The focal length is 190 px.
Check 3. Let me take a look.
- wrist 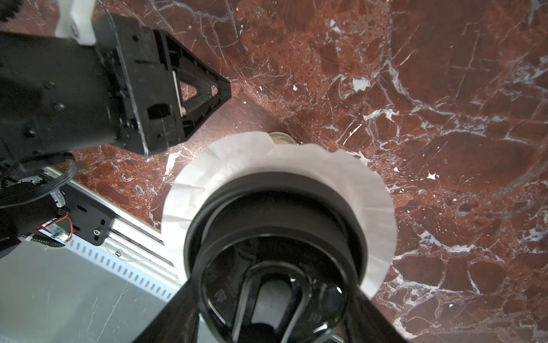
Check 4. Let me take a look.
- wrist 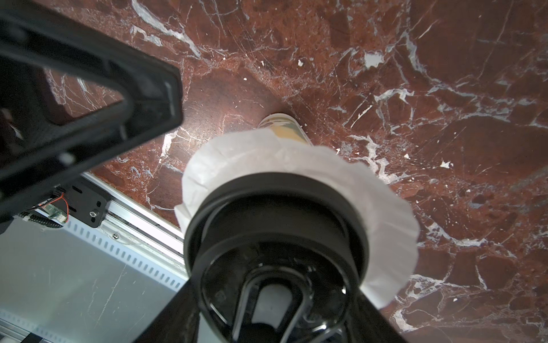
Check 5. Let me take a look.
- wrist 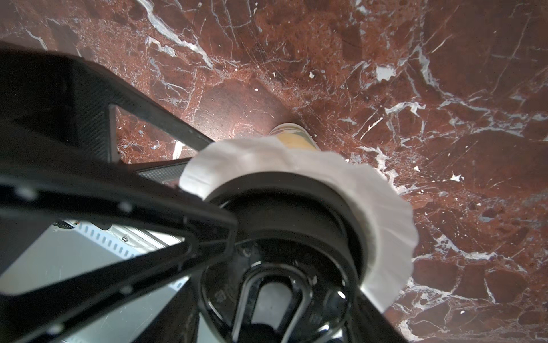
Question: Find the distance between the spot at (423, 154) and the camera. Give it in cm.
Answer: 23.7cm.

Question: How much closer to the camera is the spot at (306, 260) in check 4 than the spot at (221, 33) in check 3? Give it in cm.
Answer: 15.1cm.

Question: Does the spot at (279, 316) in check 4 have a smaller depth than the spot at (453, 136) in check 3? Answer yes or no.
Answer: Yes.

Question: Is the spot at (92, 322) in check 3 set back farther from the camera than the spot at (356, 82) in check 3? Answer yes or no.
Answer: Yes.

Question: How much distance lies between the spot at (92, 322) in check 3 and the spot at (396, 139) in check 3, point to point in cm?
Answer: 64.1cm.

